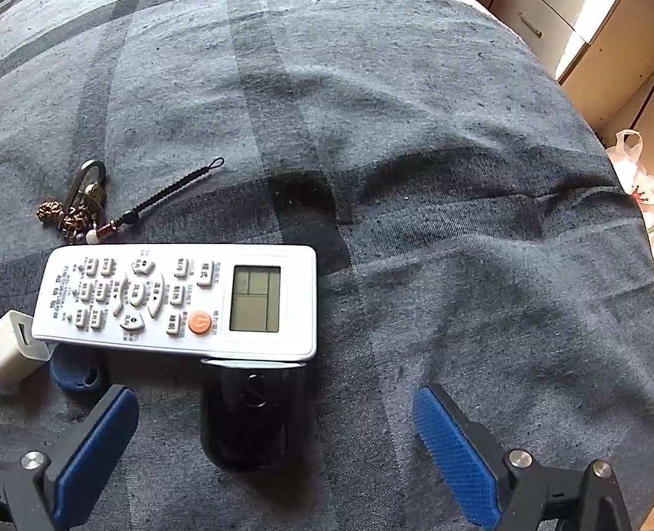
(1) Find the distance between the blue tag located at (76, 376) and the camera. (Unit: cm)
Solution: Looks like 11.5 cm.
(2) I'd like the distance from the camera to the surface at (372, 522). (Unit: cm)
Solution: That's 10.7 cm.
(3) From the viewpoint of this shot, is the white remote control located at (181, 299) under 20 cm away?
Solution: yes
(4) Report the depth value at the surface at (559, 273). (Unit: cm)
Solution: 14.4 cm.
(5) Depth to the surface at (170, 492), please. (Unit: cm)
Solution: Its depth is about 10.5 cm.
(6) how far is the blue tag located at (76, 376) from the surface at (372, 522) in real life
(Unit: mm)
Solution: Straight line: 143 mm.
